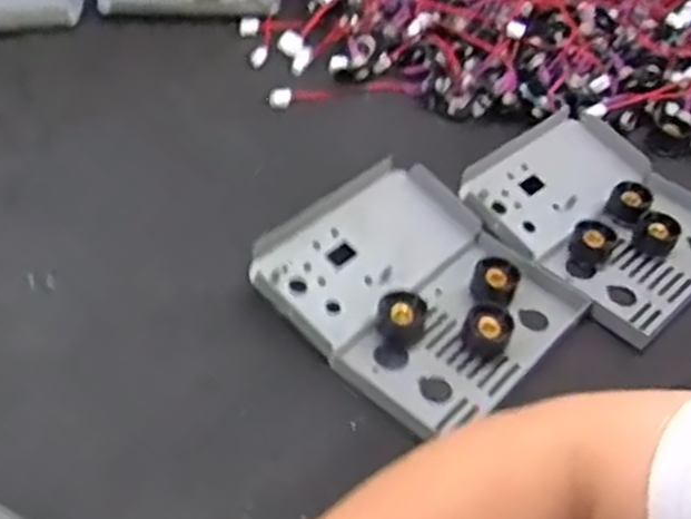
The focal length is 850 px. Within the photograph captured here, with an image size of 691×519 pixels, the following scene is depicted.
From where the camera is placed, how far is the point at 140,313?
52.7 cm

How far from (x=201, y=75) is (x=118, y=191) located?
6.15 inches

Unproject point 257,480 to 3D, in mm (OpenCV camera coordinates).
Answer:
(-46, 116, 450)

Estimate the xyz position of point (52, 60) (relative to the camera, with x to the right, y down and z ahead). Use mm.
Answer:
(-230, -156, 683)

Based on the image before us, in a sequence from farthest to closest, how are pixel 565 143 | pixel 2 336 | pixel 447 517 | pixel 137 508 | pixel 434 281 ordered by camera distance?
pixel 565 143 > pixel 434 281 > pixel 2 336 > pixel 137 508 > pixel 447 517

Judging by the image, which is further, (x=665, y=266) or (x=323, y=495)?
(x=665, y=266)

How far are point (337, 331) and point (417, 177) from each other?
143mm

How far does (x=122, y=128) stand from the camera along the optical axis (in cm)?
65.3

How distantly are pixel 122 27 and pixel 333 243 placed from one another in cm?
31.3

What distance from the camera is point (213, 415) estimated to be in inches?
18.66

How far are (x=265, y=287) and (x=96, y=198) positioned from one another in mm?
156

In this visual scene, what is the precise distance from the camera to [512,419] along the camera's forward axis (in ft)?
1.19

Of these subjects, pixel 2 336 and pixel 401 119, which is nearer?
pixel 2 336

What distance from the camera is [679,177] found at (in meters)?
0.70

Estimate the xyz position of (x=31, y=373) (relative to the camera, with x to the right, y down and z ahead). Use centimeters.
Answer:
(-17.2, 6.2, 47.6)

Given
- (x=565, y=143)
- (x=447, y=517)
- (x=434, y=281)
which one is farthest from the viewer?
(x=565, y=143)

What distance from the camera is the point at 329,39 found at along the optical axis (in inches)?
28.62

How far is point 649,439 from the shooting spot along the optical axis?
341 millimetres

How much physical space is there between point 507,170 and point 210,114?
24.0cm

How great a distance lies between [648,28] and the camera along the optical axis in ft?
2.49

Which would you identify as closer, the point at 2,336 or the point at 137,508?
the point at 137,508

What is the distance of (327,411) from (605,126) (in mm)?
354

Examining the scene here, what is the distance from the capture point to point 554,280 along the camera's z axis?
0.58 meters
